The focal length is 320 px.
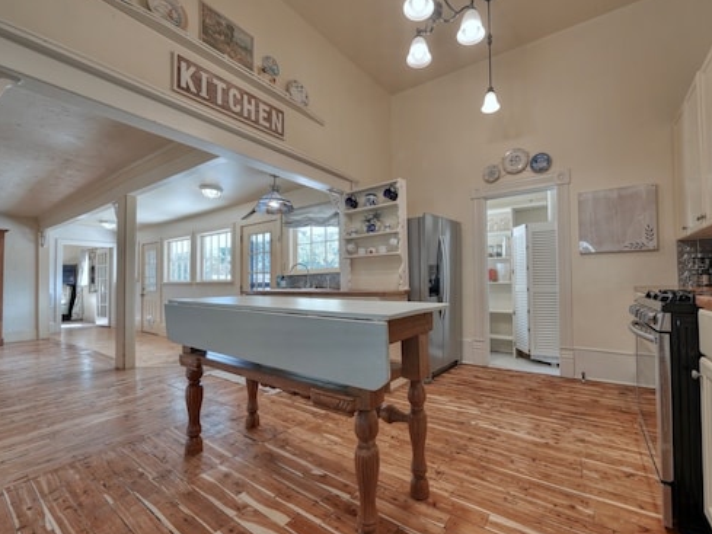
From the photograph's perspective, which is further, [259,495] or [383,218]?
[383,218]

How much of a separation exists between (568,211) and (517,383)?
1.72m

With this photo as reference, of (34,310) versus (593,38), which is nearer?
(593,38)

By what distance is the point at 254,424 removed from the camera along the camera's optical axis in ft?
7.13

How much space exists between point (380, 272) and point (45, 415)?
3.00 metres

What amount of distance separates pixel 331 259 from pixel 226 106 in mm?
2457

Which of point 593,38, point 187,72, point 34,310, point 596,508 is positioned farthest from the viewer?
point 34,310

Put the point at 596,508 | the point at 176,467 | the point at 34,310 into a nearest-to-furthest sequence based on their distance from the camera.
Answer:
the point at 596,508, the point at 176,467, the point at 34,310

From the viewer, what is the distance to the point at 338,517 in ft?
4.28

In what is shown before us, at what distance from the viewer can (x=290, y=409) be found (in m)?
2.48

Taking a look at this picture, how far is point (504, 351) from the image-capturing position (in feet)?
14.0

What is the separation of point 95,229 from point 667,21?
985cm

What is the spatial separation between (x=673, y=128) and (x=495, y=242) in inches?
92.4

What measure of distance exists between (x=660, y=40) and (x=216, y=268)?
6563mm

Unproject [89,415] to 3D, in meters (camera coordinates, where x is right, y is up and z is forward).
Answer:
(-1.97, -1.13, 2.58)

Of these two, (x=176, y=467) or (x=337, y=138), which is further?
(x=337, y=138)

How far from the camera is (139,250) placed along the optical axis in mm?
7713

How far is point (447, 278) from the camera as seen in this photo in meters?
3.30

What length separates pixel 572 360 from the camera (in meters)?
2.83

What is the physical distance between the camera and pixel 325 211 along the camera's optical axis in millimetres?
4486

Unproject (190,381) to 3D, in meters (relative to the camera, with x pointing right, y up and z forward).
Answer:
(-0.98, -0.70, 2.01)

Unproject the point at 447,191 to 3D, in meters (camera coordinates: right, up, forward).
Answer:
(1.13, 0.89, 3.74)

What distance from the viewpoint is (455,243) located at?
347 centimetres
